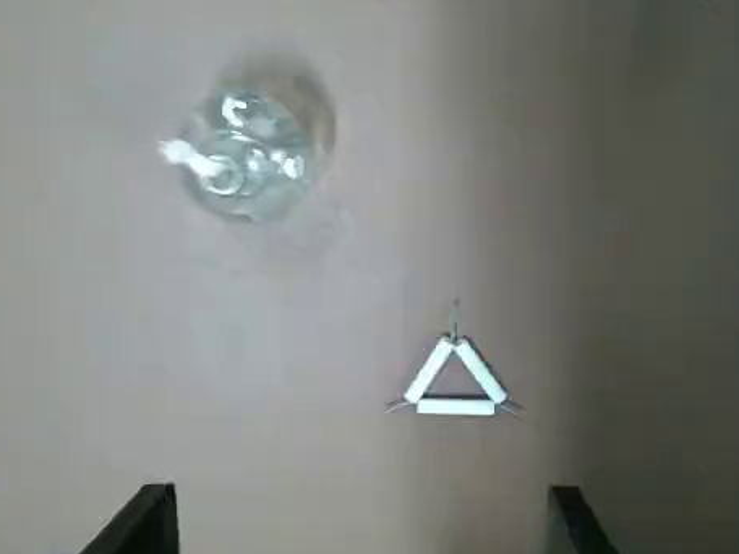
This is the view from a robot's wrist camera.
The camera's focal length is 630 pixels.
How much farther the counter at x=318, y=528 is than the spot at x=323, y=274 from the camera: 0.08 meters.
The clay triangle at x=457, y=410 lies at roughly 0.46 meters from the camera.
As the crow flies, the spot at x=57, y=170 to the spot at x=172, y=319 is 0.12 meters.
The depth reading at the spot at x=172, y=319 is 0.45 meters.
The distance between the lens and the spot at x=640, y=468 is 0.47 meters.
